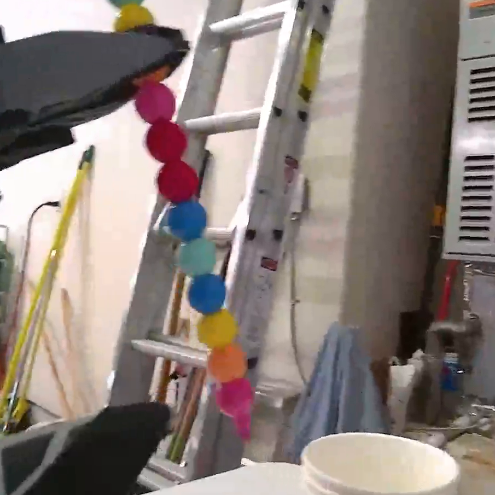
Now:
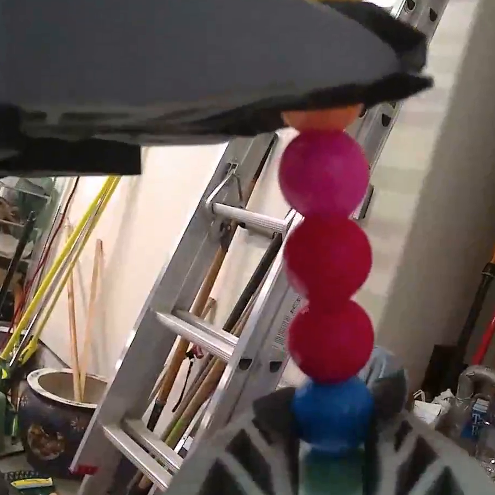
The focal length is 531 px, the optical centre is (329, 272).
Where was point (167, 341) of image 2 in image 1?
[148, 367]
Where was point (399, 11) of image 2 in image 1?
[293, 12]
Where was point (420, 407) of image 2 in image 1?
[396, 372]
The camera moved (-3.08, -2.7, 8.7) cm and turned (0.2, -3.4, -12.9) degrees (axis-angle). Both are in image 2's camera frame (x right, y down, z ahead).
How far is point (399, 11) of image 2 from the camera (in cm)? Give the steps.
Match in image 1: (293, 12)
Lens distortion: too large to triangulate
Estimated depth ≈ 117.5 cm
